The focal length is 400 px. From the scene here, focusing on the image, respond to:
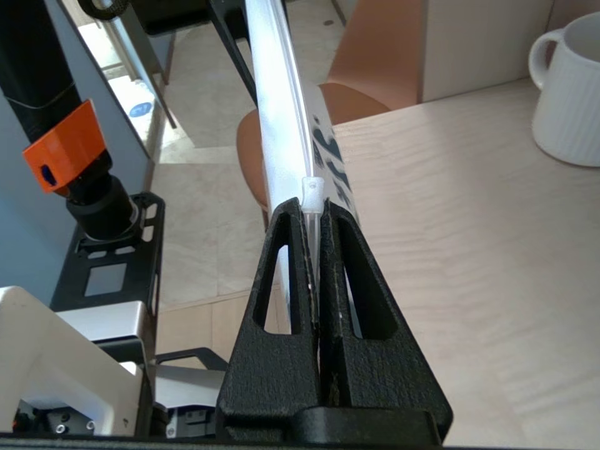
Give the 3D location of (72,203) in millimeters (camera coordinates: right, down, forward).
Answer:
(-328, -31, 559)

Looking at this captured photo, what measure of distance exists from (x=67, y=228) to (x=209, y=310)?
1.550 feet

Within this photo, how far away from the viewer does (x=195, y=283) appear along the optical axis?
132.6 centimetres

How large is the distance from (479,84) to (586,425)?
1.146 feet

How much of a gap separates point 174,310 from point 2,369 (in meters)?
1.030

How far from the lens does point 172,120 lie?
1889mm

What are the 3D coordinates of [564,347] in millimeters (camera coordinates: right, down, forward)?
(172, 80, 271)

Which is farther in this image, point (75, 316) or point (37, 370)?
point (75, 316)

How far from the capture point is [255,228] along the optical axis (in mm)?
1443

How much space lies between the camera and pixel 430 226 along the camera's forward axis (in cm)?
35.3

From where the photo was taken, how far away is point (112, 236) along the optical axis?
1.990 ft

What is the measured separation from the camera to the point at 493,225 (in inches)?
13.53

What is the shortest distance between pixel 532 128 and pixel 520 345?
0.771 ft

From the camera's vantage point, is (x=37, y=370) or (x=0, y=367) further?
(x=37, y=370)

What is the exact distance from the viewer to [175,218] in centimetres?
156.4

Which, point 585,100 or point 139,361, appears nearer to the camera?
point 585,100

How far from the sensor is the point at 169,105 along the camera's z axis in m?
2.189

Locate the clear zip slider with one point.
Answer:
(312, 190)
